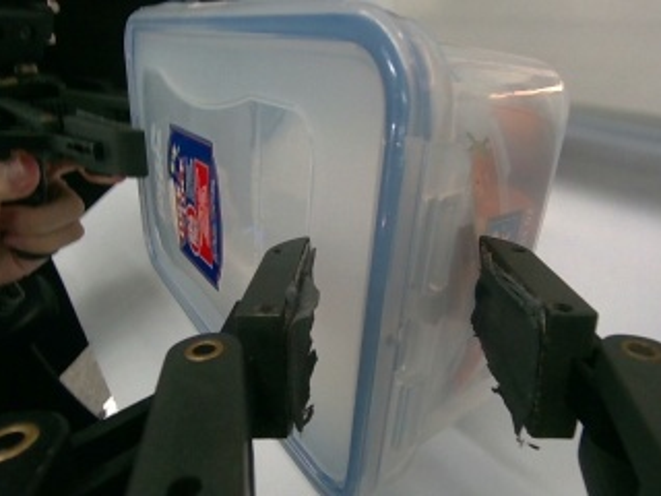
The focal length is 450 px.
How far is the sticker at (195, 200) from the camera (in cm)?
20.6
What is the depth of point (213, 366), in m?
0.062
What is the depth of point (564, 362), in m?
0.072
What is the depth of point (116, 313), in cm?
36.0
